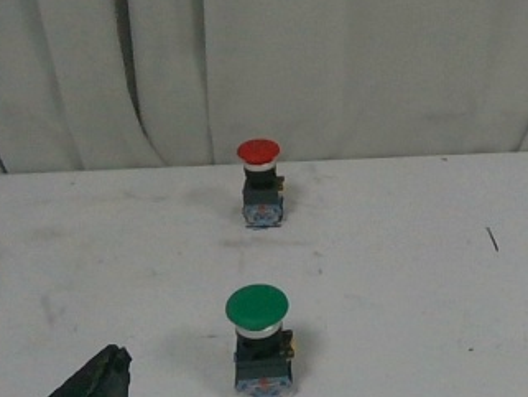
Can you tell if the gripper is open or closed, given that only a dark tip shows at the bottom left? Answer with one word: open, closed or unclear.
Unclear

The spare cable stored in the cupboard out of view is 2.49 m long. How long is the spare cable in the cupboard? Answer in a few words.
2.49 m

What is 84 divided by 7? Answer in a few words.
It is 12

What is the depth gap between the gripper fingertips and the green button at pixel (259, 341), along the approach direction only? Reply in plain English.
The remaining forward travel before the fingers are even with the green button at pixel (259, 341) is 8.8 in.

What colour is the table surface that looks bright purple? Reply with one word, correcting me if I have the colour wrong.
White

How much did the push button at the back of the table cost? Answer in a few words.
Can't tell from the photo

